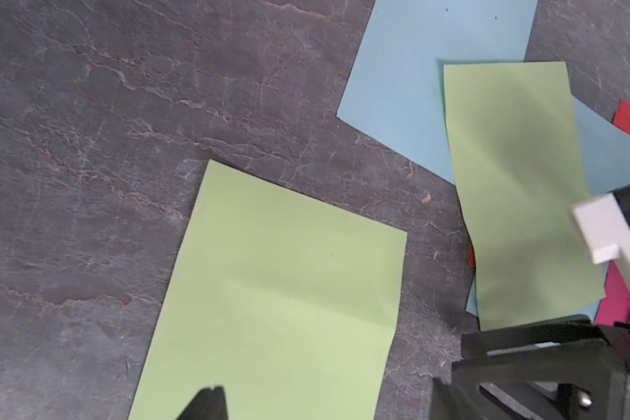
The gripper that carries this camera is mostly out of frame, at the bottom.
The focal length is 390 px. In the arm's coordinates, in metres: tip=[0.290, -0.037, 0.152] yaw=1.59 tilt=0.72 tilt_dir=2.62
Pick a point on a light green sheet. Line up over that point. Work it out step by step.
Light green sheet: at (276, 324)
Spot straight below the gripper: (223, 323)
Error right in the image ≈ 0.031 m
Error up in the image ≈ -0.003 m
Image right, in the arm's axes = (cos(yaw), sin(yaw)) = (cos(1.59), sin(1.59)) = (-0.019, 1.000)
Image up, in the arm's axes = (-sin(yaw), cos(yaw)) = (-1.000, -0.019)
Move = error right × image right + error up × image up = 0.031 × (-0.019, 1.000) + (-0.003) × (-1.000, -0.019) = (0.002, 0.031) m
Goal = tip + move = (0.290, -0.037) + (0.002, 0.031) = (0.292, -0.006) m
Distance to move = √(0.002² + 0.031²) = 0.031 m
Lined up already (within 0.02 m)? 0.031 ≥ 0.02, so no
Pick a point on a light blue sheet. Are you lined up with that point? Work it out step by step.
Light blue sheet: at (456, 0)
Spot straight below the gripper: (223, 323)
Error right in the image ≈ 0.179 m
Error up in the image ≈ 0.228 m
Image right, in the arm's axes = (cos(yaw), sin(yaw)) = (cos(1.59), sin(1.59)) = (-0.019, 1.000)
Image up, in the arm's axes = (-sin(yaw), cos(yaw)) = (-1.000, -0.019)
Move = error right × image right + error up × image up = 0.179 × (-0.019, 1.000) + 0.228 × (-1.000, -0.019) = (-0.231, 0.175) m
Goal = tip + move = (0.290, -0.037) + (-0.231, 0.175) = (0.059, 0.138) m
Distance to move = √((-0.231)² + 0.175²) = 0.290 m
Lined up (within 0.02 m)? 0.290 ≥ 0.02, so no
